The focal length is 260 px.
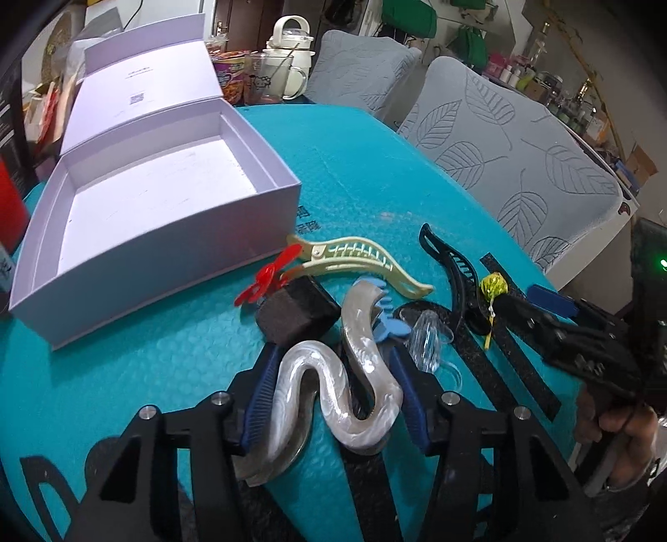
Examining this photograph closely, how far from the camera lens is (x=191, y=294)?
0.506 ft

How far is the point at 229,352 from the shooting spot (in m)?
0.139

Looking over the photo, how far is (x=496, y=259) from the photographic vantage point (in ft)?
0.790

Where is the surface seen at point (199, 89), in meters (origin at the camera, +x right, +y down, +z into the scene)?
(-0.166, -0.241, 0.220)

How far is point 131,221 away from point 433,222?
298mm

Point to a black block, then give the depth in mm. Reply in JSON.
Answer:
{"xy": [296, 313], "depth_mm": 128}

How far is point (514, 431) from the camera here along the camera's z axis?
2.04 inches

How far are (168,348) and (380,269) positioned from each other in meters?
0.154

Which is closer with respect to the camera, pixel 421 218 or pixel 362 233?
pixel 362 233

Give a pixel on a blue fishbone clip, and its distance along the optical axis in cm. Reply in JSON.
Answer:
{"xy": [388, 325], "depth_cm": 16.0}

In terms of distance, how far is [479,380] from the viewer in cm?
15.9

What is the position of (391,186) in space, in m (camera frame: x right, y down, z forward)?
(0.068, -0.110, 0.273)

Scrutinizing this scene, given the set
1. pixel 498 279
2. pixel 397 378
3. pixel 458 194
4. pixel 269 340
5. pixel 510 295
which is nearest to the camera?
pixel 397 378

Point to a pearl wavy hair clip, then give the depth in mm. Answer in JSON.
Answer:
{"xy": [334, 375], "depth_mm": 104}

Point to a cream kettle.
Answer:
(286, 50)

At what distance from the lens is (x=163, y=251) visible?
0.122 meters

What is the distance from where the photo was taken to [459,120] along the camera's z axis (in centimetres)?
36.9

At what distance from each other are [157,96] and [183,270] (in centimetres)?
25.9

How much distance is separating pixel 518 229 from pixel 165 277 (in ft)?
1.564

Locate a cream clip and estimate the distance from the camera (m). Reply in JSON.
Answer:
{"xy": [359, 259], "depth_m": 0.177}

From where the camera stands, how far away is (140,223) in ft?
0.574

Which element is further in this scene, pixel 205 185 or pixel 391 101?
pixel 391 101

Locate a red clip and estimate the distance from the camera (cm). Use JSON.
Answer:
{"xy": [267, 279], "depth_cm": 14.1}
